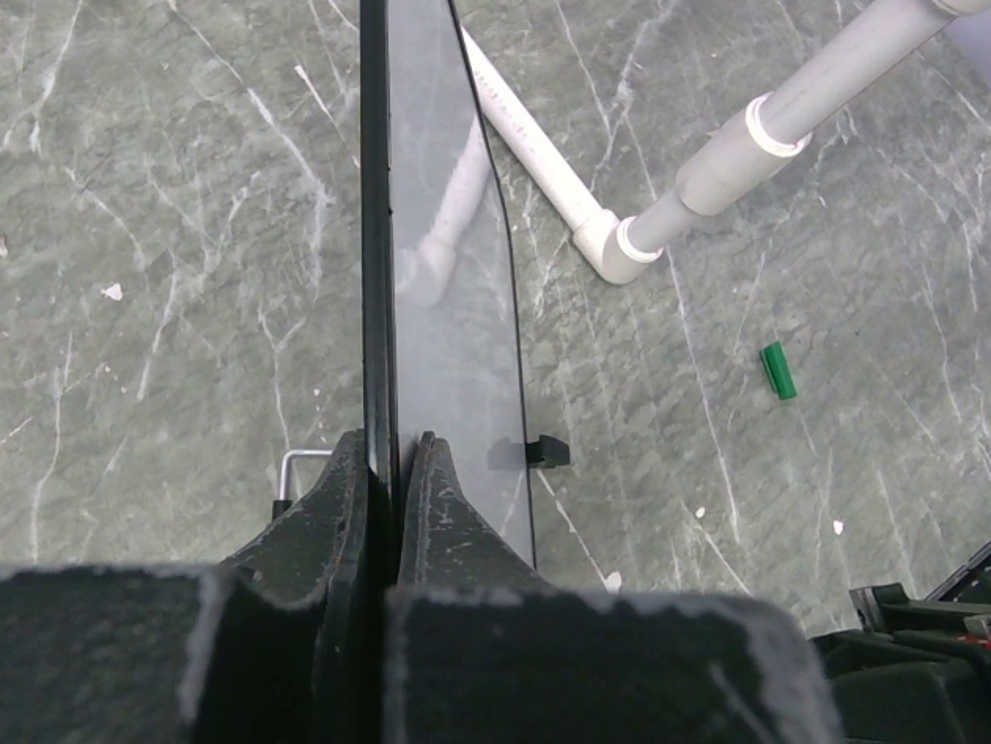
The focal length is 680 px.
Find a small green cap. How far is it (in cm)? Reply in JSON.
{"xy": [779, 370], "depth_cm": 48.5}
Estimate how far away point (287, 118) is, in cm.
46.9
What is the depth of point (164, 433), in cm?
39.4
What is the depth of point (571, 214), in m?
0.47
